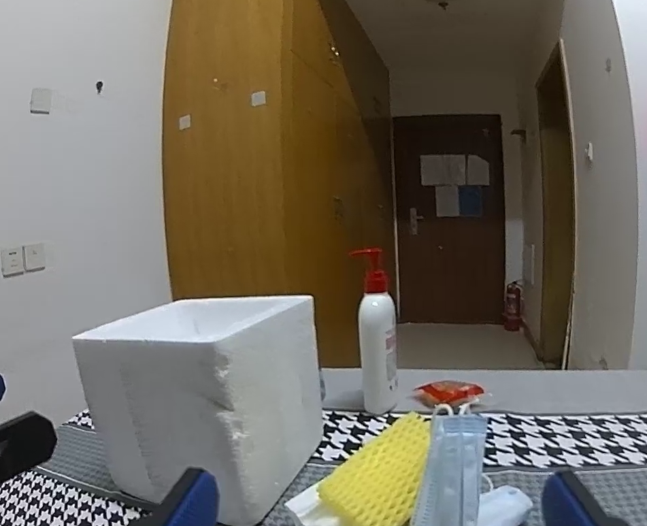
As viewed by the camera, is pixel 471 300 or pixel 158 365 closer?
pixel 158 365

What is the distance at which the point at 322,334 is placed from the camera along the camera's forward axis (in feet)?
6.463

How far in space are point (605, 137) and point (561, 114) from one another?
1.173m

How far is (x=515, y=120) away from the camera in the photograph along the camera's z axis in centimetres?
355.7

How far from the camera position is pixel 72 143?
1274mm

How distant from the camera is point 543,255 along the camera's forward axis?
2653 millimetres

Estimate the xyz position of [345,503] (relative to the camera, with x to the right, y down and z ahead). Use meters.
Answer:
(0.011, 0.159, 0.246)

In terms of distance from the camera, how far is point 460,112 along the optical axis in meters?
3.737

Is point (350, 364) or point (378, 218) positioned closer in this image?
point (350, 364)

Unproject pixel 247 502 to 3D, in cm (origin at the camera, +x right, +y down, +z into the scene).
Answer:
(-6.5, 18.1, 28.1)

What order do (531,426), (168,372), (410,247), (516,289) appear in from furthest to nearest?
(410,247) > (516,289) > (531,426) > (168,372)

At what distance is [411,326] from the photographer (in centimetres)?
394.4

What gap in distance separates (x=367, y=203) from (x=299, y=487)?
107.90 inches

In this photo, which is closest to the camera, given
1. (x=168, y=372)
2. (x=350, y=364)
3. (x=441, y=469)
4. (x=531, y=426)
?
(x=441, y=469)

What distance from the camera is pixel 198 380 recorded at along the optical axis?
0.907 ft

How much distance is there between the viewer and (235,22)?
160.3cm

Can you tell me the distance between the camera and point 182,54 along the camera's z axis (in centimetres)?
169.7

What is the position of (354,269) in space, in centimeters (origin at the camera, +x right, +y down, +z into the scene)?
(19.2, 4.2, 257.1)

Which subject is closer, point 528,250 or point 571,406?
point 571,406

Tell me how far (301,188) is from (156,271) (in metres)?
0.715

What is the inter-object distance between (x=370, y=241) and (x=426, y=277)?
1207 millimetres

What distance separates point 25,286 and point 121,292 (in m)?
0.460

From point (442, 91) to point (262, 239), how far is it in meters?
3.003
